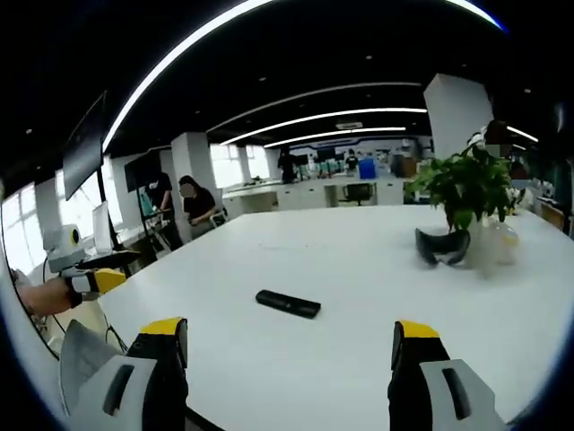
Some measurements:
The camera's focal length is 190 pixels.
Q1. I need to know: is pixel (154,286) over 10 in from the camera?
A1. Yes.

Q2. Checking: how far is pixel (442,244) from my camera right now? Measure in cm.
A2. The depth is 39.8 cm.

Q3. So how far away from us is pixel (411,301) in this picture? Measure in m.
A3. The camera is 0.303 m from pixel (411,301).

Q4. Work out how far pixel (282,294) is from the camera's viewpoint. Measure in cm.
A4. 40.4 cm, roughly.

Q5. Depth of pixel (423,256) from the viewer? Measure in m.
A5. Close to 0.393 m.

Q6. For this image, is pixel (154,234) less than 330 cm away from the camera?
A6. Yes.

